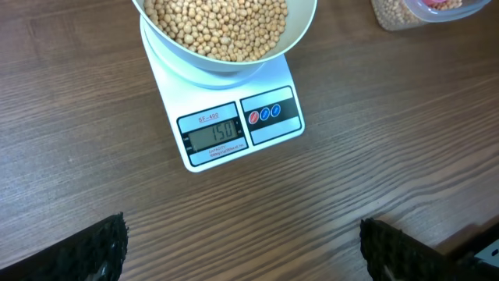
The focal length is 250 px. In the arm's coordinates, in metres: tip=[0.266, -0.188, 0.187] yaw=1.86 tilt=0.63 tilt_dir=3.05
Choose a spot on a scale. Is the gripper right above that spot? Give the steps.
Scale: at (220, 135)
Where the gripper would land: (203, 191)
Gap right in the image ≈ 0.015 m
Gap up in the image ≈ 0.062 m
Image right, in the arm's axes = (cos(yaw), sin(yaw)) = (cos(1.86), sin(1.86)) = (-0.285, 0.958)
Image up, in the arm's axes = (-sin(yaw), cos(yaw)) = (-0.958, -0.285)
Move = gap right · image right + gap up · image up = 0.015 · (-0.285, 0.958) + 0.062 · (-0.958, -0.285) = (-0.064, -0.003) m
Target = tip + move = (0.266, -0.188) + (-0.064, -0.003) = (0.202, -0.191) m
Distance to move = √((-0.064)² + (-0.003)²) = 0.064 m
Lined up (within 0.02 m)? 0.064 ≥ 0.02, so no
